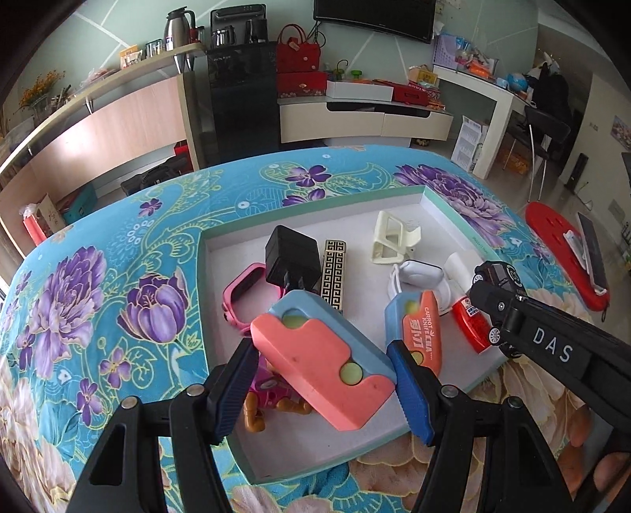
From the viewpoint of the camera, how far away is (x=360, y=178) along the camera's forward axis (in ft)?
1.112

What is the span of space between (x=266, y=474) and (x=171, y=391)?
9.8 cm

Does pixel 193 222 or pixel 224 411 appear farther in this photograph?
pixel 193 222

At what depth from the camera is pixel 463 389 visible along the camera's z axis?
15.9 cm

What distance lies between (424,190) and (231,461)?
365 mm

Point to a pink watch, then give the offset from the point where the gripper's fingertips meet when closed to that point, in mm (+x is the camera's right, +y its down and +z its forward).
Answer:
(244, 287), offset (-65, -27, 72)

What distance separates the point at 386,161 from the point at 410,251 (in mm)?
232

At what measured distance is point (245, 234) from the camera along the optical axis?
0.813 feet

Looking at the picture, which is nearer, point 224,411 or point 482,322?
point 224,411

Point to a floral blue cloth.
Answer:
(118, 276)

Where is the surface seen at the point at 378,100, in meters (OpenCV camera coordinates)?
(0.360, -1.095, 1.162)

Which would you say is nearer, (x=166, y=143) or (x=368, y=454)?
(x=368, y=454)

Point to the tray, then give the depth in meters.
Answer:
(446,213), 0.273 meters

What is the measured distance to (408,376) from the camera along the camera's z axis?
0.086 meters

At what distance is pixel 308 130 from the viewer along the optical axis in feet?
3.783

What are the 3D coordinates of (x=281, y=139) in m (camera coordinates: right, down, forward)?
(-0.210, -0.749, 1.147)

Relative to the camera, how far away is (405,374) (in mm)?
89

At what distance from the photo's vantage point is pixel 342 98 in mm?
1105

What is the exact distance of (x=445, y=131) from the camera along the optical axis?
1.431 metres

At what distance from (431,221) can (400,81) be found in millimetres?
1851
